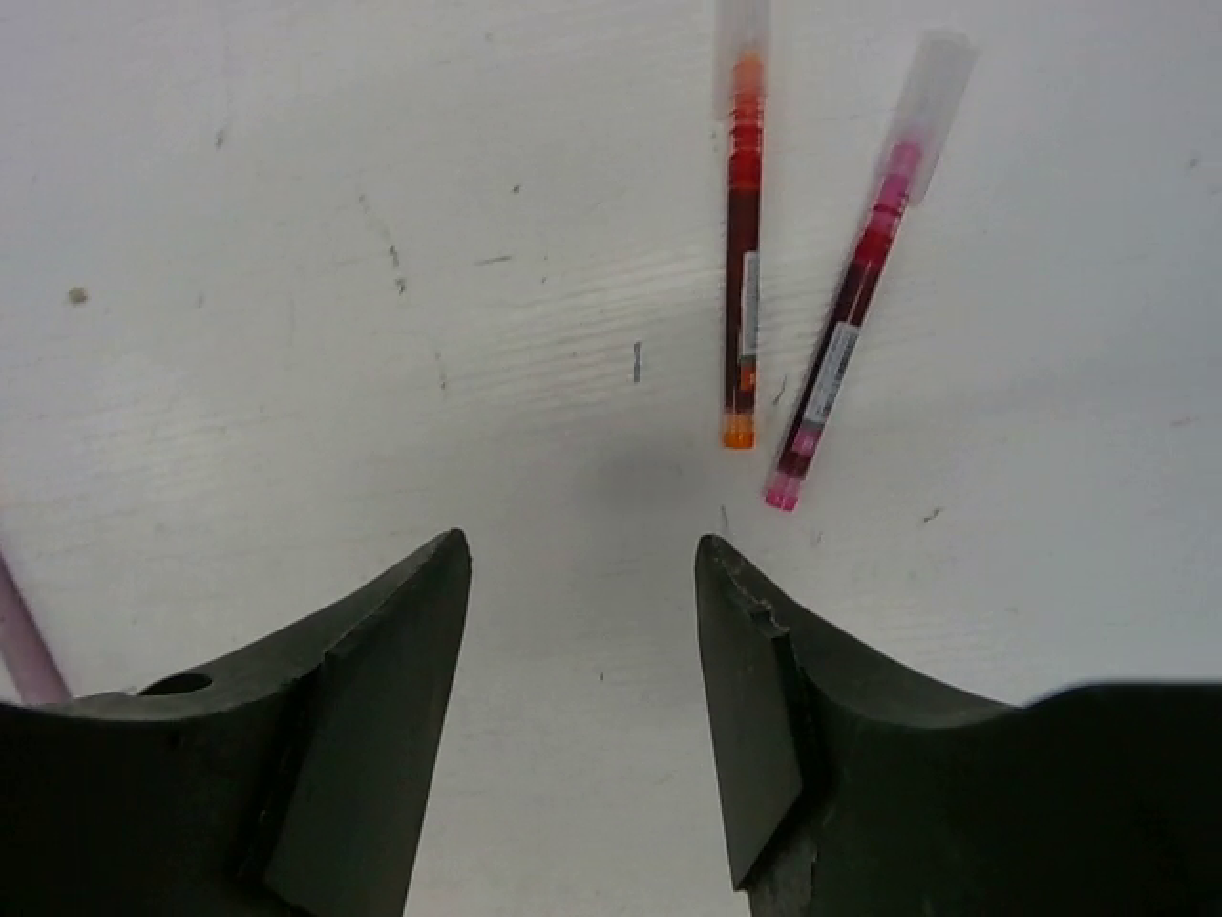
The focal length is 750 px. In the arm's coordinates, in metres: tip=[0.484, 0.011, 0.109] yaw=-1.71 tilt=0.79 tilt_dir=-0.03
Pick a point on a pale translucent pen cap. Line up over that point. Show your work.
Pale translucent pen cap: at (944, 62)
Spot straight below the gripper: (625, 491)
Offset right in the image: about 0.090 m
Offset up in the image: about 0.126 m
Image right, in the arm's axes = (cos(yaw), sin(yaw)) = (cos(-1.71), sin(-1.71)) = (-0.139, -0.990)
Image up, in the arm's axes = (-sin(yaw), cos(yaw)) = (0.990, -0.139)
Move = offset right * image right + offset up * image up = 0.090 * (-0.139, -0.990) + 0.126 * (0.990, -0.139) = (0.112, -0.107) m
New position = tip + move = (0.484, 0.011) + (0.112, -0.107) = (0.596, -0.096) m
Distance to move = sqrt(0.112^2 + (-0.107)^2) = 0.155 m
Lined up before moving (within 0.02 m)? 0.155 >= 0.02, so no
